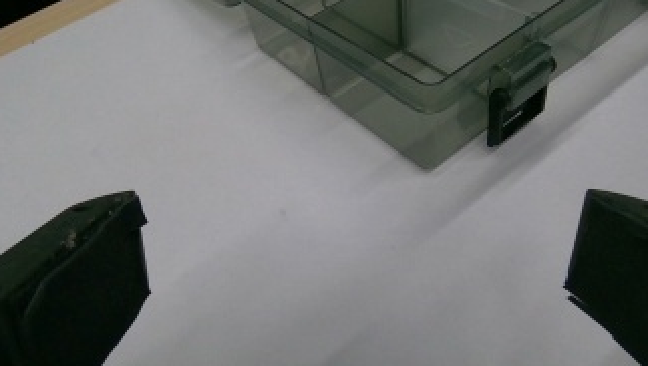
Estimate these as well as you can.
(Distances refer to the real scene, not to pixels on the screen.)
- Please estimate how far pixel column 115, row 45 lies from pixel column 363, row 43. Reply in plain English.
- The distance from pixel column 115, row 45 to pixel column 363, row 43 is 0.162 m.
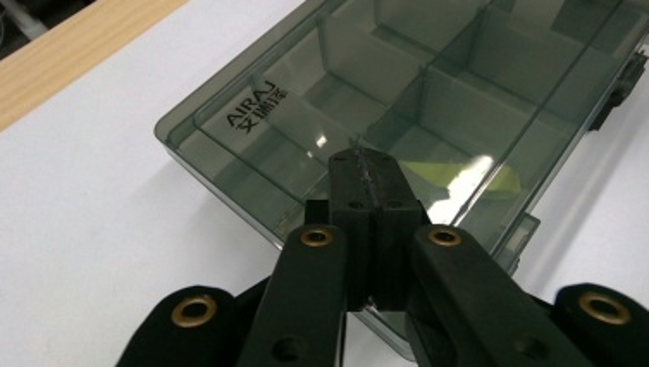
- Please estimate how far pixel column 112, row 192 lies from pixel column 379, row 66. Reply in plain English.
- The distance from pixel column 112, row 192 to pixel column 379, row 66 is 0.153 m.
